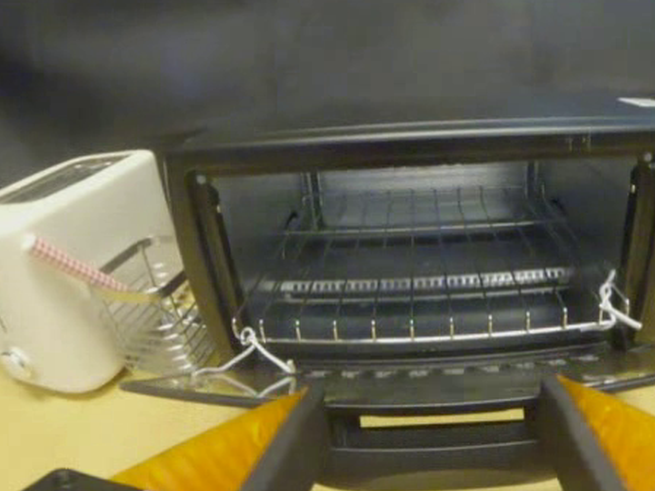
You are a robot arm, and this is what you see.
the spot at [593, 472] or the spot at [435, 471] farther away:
the spot at [435, 471]
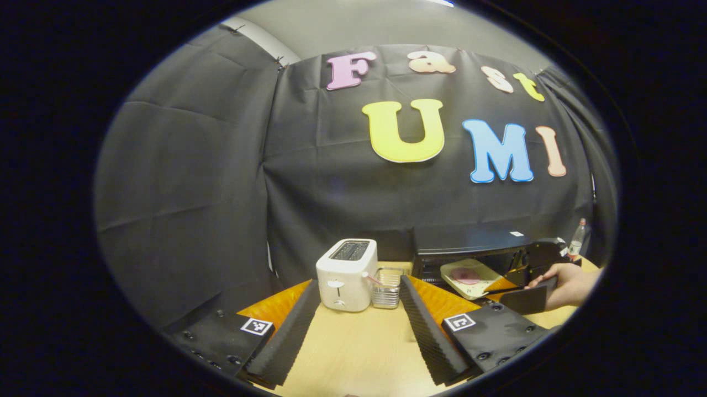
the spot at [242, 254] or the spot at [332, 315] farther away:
the spot at [242, 254]
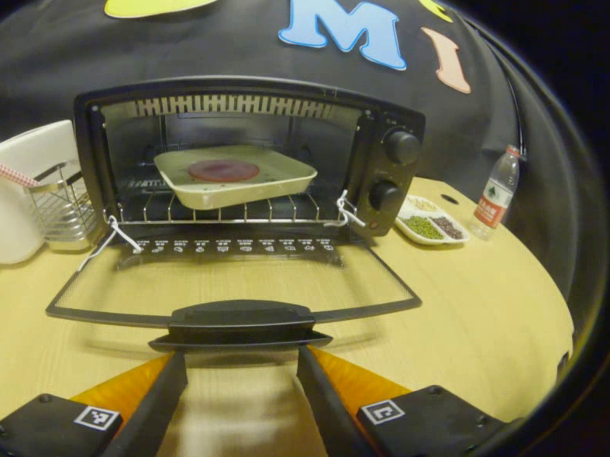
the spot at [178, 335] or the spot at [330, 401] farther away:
the spot at [178, 335]
